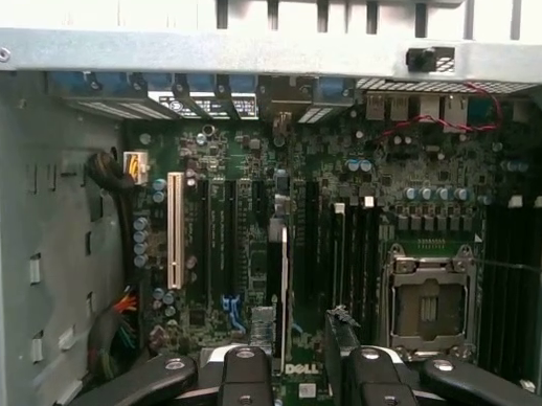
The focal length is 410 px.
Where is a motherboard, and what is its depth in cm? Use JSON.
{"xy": [279, 220], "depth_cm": 25.6}
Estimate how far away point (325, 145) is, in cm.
31.5
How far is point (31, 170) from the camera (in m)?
0.19
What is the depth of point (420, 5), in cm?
33.1
